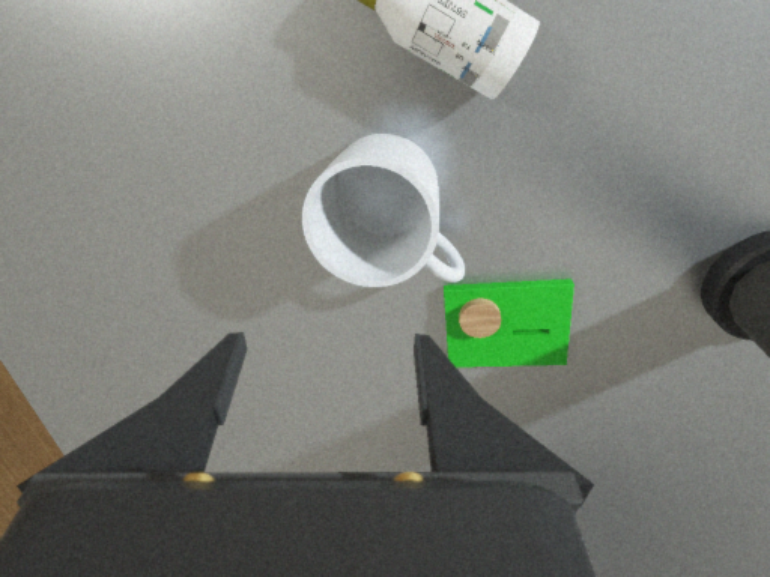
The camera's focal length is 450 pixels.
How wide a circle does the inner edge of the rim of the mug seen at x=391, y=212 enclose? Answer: ~0.077 m
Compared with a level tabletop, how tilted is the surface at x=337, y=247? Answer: ~89 deg
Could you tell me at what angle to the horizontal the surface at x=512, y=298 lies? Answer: ~0 deg
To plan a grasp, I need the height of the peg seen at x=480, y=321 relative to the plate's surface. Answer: ~0.009 m
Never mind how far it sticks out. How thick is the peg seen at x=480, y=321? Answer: ~0.034 m
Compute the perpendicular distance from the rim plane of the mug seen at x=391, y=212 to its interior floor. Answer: ~0.074 m
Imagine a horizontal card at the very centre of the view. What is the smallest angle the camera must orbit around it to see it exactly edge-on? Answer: ~59 deg
